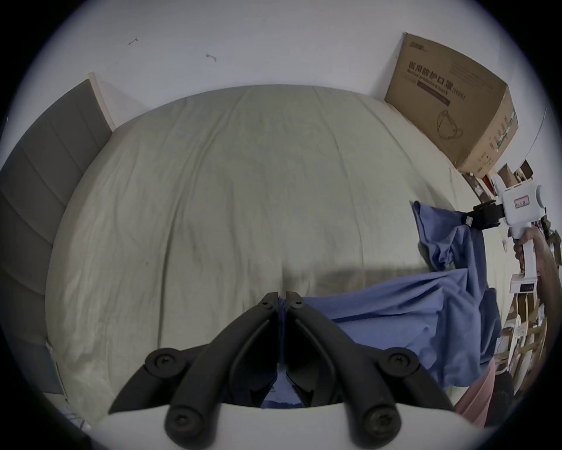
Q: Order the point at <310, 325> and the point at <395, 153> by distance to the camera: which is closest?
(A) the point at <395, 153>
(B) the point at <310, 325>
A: B
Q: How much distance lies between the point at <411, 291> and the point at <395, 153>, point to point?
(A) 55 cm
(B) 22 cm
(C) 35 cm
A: C
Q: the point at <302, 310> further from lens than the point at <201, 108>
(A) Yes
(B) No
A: B
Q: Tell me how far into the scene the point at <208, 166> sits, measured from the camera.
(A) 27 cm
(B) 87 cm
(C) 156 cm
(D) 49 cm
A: A
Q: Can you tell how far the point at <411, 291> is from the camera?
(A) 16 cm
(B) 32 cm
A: A
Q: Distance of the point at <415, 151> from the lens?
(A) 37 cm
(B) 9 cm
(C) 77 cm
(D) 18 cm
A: A
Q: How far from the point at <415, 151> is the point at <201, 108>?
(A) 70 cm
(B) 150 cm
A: A
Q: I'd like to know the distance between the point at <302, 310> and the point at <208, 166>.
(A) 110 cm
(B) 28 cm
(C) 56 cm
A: B
